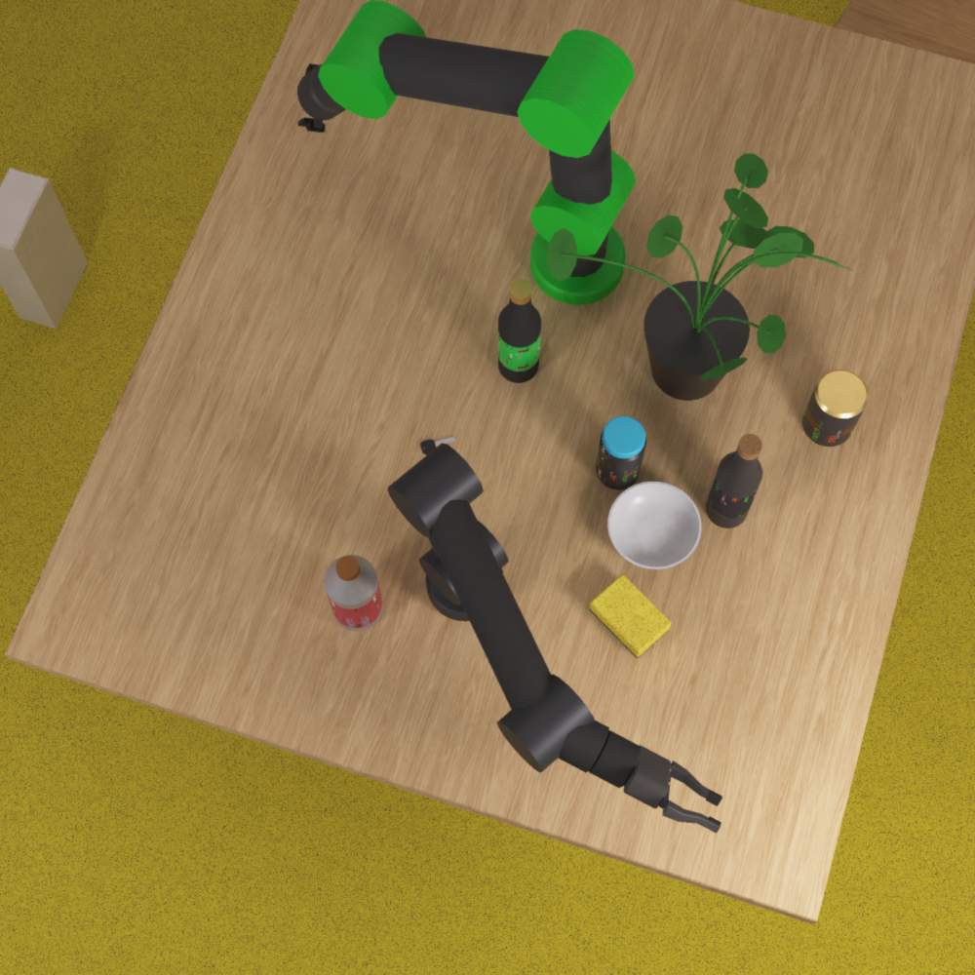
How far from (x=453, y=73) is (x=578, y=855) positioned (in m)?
1.463

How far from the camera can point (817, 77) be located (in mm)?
2585

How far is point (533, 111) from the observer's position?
6.725 feet

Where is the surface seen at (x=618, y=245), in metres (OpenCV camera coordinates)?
(0.195, -0.360, 2.435)

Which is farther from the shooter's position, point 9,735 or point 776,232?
point 9,735

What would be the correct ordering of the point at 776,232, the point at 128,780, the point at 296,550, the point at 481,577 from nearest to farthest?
1. the point at 481,577
2. the point at 776,232
3. the point at 296,550
4. the point at 128,780

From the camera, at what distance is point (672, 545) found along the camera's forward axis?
229.3cm

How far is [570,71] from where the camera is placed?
2.027 meters

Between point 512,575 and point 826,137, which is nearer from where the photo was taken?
point 512,575

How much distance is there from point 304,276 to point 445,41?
0.457m

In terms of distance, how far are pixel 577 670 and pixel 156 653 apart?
57.7cm

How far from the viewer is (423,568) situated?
7.195 feet

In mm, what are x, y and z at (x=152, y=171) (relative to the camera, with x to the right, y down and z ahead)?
(-710, -671, 3473)

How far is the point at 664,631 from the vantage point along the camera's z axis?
87.70 inches

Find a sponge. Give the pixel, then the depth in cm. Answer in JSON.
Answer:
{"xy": [630, 615], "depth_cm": 222.7}

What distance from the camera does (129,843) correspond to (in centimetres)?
295.2

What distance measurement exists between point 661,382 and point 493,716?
1.762 ft

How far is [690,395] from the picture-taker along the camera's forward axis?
235.2cm

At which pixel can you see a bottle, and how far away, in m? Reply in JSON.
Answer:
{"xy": [735, 484], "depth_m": 2.168}
